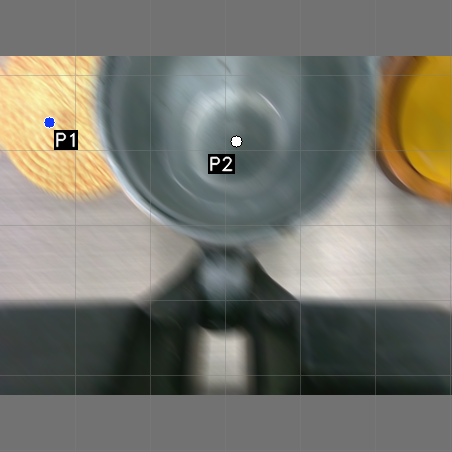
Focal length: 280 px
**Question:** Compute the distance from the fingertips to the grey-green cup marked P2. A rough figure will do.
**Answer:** 6 cm

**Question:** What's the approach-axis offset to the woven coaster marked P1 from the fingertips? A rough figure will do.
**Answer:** 7 cm

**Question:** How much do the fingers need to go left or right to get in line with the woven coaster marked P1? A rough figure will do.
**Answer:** left 11 cm

